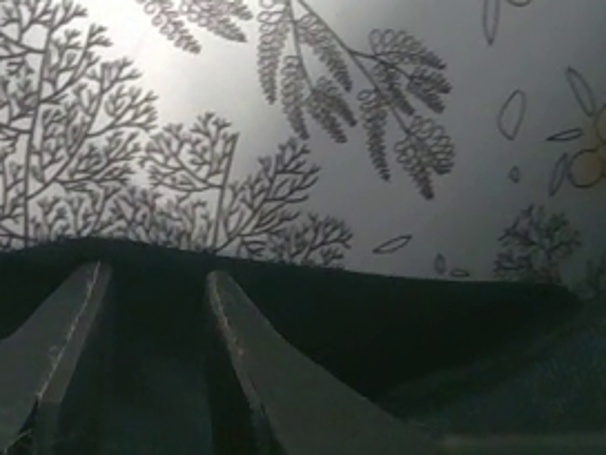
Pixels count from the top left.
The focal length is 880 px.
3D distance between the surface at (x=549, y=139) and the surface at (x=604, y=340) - 4 cm
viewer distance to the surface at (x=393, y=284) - 17 cm
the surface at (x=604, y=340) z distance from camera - 17 cm
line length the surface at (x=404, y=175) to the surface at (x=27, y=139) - 7 cm
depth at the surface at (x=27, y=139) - 13 cm
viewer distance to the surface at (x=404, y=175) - 16 cm
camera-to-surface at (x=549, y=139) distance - 17 cm
